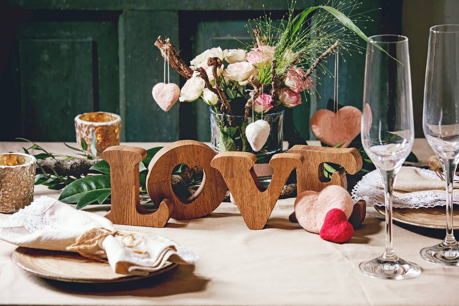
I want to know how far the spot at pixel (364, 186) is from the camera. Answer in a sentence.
Seen from the camera, the spot at pixel (364, 186) lies at a depth of 35.1 in.
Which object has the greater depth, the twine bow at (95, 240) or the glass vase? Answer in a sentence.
Given the twine bow at (95, 240) and the glass vase, the farther one from the lens is the glass vase.
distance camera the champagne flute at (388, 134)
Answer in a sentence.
The photo places the champagne flute at (388, 134) at a depth of 27.6 in.
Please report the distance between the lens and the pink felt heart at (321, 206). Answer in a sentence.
The pink felt heart at (321, 206) is at a depth of 32.9 in.
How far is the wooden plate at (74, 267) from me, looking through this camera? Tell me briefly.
The depth of the wooden plate at (74, 267) is 28.5 in.
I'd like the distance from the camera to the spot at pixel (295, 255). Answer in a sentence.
The camera sees the spot at pixel (295, 255) at a depth of 30.3 in.
